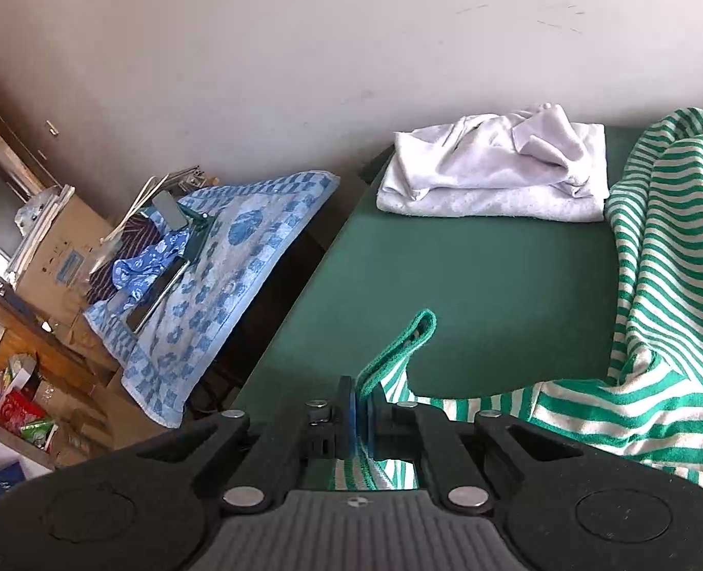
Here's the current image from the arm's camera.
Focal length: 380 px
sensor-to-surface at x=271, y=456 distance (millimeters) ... 67
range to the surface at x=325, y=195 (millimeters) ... 560
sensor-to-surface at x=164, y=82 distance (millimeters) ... 610
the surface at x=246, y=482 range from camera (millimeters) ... 58
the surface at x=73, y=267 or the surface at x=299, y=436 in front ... surface at x=299, y=436
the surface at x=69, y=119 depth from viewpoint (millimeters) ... 904
